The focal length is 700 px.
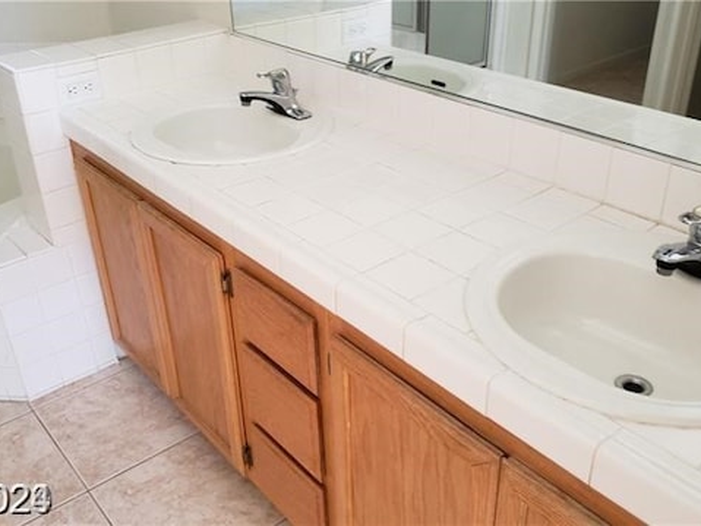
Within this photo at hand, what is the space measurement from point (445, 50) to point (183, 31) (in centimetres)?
93

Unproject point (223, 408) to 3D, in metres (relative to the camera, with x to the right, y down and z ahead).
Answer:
(-0.30, 0.34, 1.67)

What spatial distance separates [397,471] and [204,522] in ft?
2.66

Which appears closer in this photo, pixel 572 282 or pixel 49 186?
pixel 572 282

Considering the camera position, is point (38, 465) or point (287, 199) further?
point (38, 465)

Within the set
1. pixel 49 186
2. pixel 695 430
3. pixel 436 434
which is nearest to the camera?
pixel 695 430

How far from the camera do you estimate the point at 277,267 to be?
122 centimetres

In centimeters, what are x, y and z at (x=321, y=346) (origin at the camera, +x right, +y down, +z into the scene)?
(-5, 15, 124)

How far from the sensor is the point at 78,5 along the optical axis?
2773 mm

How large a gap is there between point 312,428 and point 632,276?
25.2 inches

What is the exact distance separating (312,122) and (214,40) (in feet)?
1.95

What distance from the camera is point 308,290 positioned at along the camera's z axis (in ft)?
3.81

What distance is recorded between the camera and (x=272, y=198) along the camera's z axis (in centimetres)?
137

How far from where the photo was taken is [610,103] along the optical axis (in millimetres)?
1297

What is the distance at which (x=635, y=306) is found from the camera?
111 cm

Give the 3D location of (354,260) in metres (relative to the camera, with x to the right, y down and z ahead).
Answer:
(0.01, 0.00, 1.15)

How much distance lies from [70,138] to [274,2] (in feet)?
2.34

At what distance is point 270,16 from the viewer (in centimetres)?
207

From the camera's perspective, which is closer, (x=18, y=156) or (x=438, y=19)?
(x=438, y=19)

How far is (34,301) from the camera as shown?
2042mm

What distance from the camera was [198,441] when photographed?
1999 millimetres

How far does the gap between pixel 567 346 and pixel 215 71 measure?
4.82 feet

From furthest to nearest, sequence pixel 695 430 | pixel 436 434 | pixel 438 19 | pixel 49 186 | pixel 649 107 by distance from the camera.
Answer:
pixel 49 186 > pixel 438 19 > pixel 649 107 > pixel 436 434 > pixel 695 430
